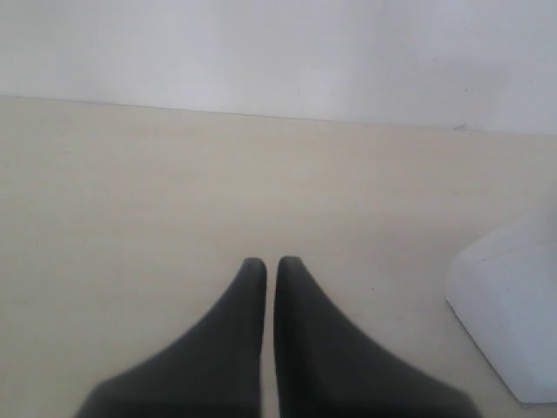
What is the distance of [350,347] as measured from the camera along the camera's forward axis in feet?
0.237

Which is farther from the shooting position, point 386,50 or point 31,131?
point 386,50

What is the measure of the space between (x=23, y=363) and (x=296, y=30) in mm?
504

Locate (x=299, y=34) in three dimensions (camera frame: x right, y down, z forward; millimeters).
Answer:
(33, -220, 609)

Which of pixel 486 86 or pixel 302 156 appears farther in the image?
pixel 486 86

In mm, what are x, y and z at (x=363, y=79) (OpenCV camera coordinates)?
(132, -167, 653)

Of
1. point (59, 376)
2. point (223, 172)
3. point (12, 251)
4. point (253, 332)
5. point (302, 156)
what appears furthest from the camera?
point (302, 156)

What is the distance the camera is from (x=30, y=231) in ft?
1.328

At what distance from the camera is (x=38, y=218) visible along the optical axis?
42.2cm

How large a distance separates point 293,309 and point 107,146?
20.56 inches

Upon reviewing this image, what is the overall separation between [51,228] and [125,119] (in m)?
0.255

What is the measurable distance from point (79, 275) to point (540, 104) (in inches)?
27.49

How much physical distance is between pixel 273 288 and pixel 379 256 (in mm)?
327

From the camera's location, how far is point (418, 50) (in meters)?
0.631

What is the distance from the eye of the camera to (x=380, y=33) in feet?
2.018

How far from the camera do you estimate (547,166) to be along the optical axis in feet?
2.031

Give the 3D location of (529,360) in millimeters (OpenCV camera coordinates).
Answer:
(164, 111, 281)

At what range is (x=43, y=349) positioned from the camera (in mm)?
303

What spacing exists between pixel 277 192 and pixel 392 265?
0.157m

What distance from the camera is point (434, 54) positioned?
636mm

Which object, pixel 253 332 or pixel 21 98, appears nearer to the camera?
pixel 253 332

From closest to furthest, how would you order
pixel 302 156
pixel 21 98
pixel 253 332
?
pixel 253 332 < pixel 302 156 < pixel 21 98

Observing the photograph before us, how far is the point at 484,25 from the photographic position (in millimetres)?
615
